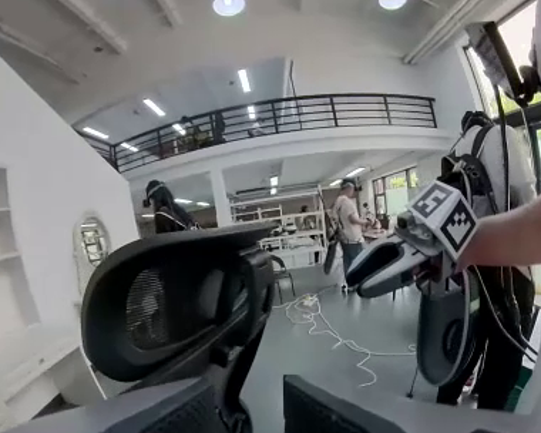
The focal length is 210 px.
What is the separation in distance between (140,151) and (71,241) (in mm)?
3871

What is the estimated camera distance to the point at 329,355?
131.5cm

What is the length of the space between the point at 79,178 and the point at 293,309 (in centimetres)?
267.4

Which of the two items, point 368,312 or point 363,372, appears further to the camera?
point 368,312

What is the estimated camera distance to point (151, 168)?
441.3 cm

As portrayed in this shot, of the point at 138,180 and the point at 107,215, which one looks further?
the point at 138,180

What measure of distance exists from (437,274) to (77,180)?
2.641 metres

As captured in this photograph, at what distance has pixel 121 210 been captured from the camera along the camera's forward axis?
7.930 ft

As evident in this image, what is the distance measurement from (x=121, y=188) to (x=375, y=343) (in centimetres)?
325.4

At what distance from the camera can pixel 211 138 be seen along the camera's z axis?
456.2 centimetres

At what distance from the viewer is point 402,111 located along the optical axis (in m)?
4.078

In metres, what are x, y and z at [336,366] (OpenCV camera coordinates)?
(0.466, 0.975, 1.174)

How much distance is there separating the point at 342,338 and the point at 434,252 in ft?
5.299

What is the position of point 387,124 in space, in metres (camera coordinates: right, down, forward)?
(2.305, -1.904, 4.067)

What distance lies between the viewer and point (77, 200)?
66.33 inches

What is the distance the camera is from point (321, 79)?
15.475ft

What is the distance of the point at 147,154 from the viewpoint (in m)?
4.694

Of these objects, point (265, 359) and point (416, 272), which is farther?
point (265, 359)

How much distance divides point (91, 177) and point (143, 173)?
8.885 feet

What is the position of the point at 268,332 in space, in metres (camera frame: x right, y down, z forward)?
(-0.010, 1.050, 1.759)

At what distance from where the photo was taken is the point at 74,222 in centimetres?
159.5

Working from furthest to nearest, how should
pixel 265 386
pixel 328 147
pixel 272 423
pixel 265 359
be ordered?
pixel 328 147 > pixel 265 359 > pixel 265 386 > pixel 272 423

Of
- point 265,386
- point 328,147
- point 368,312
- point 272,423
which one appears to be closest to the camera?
point 272,423
